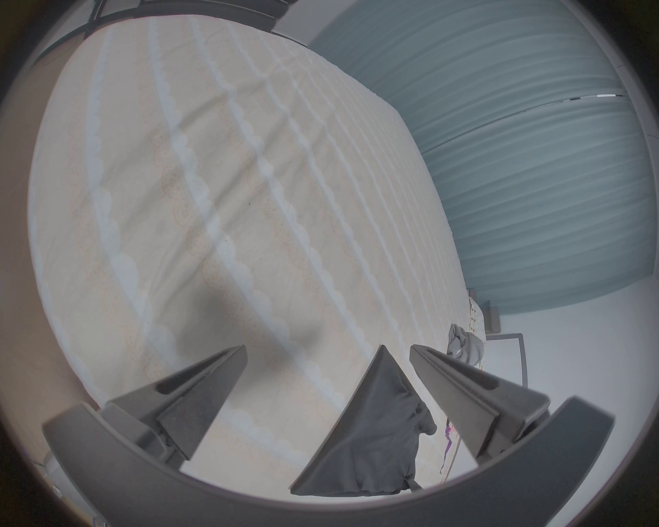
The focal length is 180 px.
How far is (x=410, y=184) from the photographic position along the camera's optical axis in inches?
21.04

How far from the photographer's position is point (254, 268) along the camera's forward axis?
146 mm

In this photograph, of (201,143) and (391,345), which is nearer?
(201,143)

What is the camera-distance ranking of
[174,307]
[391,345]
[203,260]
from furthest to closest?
[391,345] → [203,260] → [174,307]

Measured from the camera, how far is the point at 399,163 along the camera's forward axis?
20.03 inches

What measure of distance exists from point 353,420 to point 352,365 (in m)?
0.072

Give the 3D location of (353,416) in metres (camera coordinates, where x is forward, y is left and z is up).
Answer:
(0.174, -0.030, -0.184)

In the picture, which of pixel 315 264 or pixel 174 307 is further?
pixel 315 264

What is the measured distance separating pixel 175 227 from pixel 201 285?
0.048m

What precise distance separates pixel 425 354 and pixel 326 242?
162 mm

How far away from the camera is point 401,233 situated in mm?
376

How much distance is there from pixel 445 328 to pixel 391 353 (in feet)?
1.350

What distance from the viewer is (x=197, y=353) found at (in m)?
0.100

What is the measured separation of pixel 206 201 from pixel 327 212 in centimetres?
14.0

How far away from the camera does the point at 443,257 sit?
0.673m

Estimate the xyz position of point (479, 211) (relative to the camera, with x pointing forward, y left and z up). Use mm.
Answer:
(1125, -1204, 417)

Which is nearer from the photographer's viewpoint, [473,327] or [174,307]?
[174,307]

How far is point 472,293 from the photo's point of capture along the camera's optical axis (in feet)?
4.689

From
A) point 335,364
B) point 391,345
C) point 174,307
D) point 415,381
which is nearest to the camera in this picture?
point 174,307

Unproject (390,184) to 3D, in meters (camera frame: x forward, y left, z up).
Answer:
(0.394, -0.149, 0.191)

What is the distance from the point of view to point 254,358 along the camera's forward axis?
0.129 m

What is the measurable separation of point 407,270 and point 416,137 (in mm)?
1380

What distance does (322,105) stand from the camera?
0.272 metres
